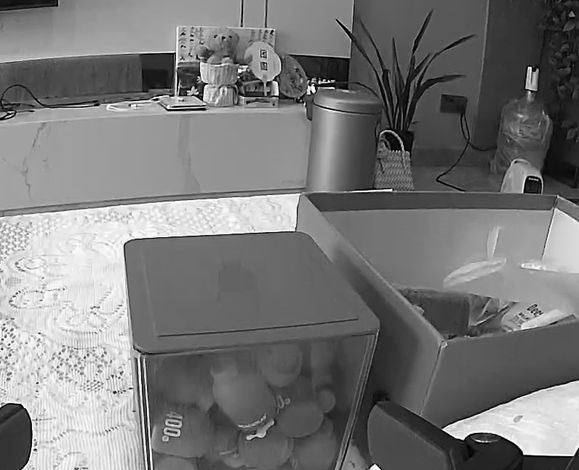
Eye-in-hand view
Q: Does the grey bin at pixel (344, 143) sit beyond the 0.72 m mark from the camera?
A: Yep.
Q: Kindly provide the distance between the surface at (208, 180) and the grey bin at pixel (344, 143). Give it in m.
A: Around 0.49 m.
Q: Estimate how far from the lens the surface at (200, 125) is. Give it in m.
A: Around 1.81 m.
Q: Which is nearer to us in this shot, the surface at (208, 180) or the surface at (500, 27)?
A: The surface at (208, 180).
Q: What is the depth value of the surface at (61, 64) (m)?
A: Around 1.78 m.
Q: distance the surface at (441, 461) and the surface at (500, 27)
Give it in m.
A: Around 2.71 m.
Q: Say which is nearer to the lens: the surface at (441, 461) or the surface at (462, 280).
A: The surface at (441, 461).
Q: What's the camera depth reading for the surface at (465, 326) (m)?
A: Around 0.40 m.
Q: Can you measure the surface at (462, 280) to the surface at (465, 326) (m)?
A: Around 0.04 m.
